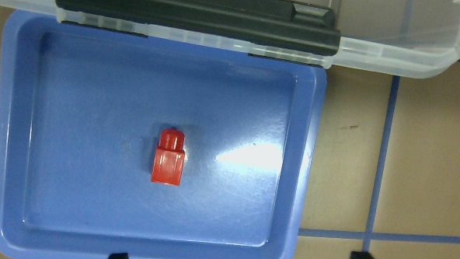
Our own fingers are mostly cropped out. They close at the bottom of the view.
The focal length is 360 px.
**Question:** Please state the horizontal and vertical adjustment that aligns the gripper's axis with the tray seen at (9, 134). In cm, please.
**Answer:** 21.6 centimetres to the left and 2.9 centimetres up

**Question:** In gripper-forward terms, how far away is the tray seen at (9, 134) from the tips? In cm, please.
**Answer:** 20.2 centimetres

